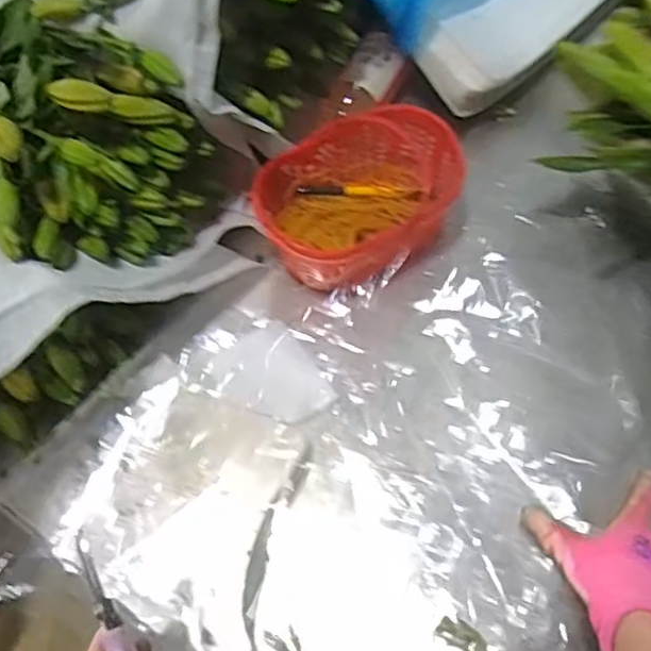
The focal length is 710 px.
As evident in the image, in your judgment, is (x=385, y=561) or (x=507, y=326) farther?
(x=507, y=326)

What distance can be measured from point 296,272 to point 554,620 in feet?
1.216

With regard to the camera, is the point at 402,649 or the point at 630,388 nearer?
the point at 402,649

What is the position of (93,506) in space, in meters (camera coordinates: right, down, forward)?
(-0.199, 0.156, 0.608)

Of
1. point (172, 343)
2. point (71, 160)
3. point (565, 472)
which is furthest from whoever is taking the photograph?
point (172, 343)

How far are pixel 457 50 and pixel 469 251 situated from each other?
21.5 centimetres

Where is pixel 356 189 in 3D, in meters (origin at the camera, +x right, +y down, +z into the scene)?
(0.032, -0.138, 0.717)

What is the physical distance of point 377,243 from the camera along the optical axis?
650mm

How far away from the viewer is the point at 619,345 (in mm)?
636

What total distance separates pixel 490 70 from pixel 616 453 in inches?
15.69

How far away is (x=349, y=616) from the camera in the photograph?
0.574 metres

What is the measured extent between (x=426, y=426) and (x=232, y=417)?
174 millimetres

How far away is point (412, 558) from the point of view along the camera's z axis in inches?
23.08

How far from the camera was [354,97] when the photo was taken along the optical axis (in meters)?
0.745

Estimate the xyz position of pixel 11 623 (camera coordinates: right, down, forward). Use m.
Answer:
(-0.570, 0.541, 1.287)

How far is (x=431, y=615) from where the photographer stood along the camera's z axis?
570 millimetres

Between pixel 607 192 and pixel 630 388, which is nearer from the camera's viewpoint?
pixel 630 388

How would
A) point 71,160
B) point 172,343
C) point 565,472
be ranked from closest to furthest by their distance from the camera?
1. point 71,160
2. point 565,472
3. point 172,343

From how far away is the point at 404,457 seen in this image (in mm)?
623

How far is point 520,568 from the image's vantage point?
22.59 inches

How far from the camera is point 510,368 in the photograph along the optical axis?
2.126 ft

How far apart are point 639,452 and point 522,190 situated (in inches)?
11.25

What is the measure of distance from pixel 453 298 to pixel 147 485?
327 mm
